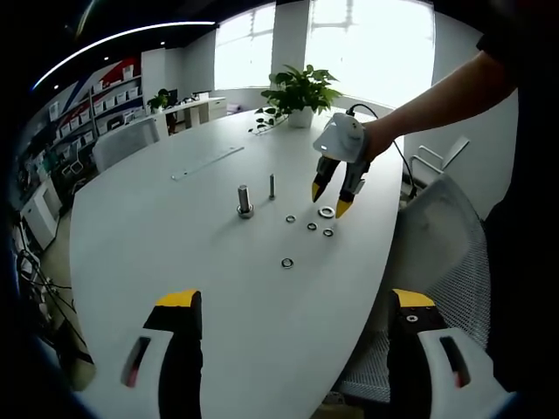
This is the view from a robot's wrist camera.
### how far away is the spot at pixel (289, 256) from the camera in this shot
11.8 inches

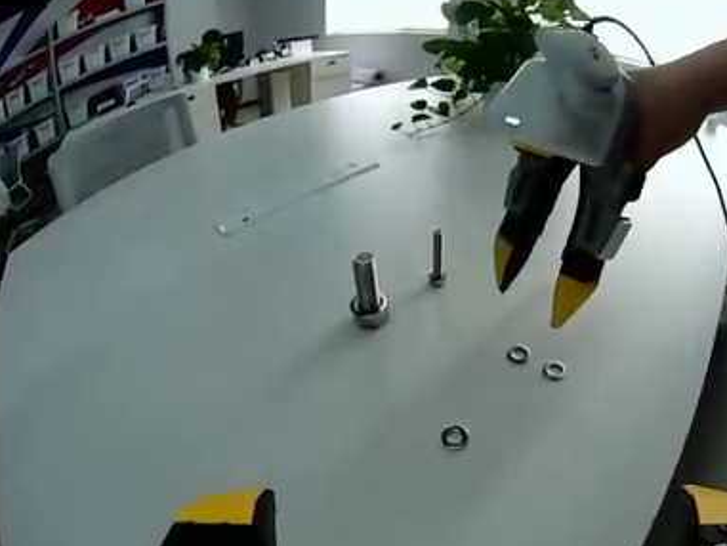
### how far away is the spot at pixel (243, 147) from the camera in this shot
34.6 inches

